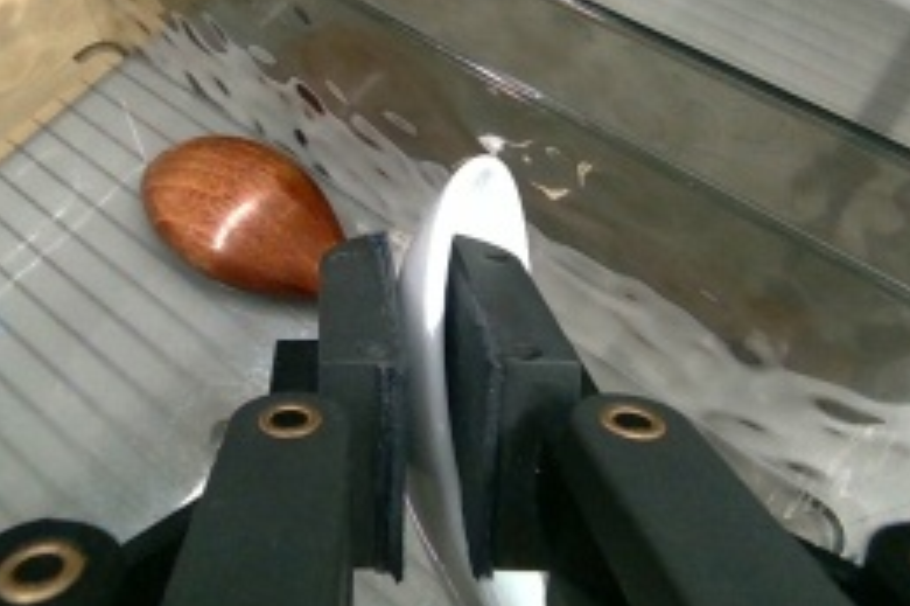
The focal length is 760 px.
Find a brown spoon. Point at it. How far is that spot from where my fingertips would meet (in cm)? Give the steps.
Where the fingertips would meet: pixel (411, 302), depth ≈ 11.4 cm
Brown spoon: pixel (239, 211), depth ≈ 20.1 cm
Forward = object depth - fingertip depth = 20.1 - 11.4 = 8.7 cm
Right of the fingertips ≈ -3.8 cm
Down from the fingertips ≈ -1.8 cm
Distance = √(forward² + right² + down²) = √(8.7² + (-3.8)² + (-1.8)²) = 9.7 cm
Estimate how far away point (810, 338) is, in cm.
14.0
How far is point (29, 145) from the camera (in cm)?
23.2
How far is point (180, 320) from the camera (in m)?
0.20
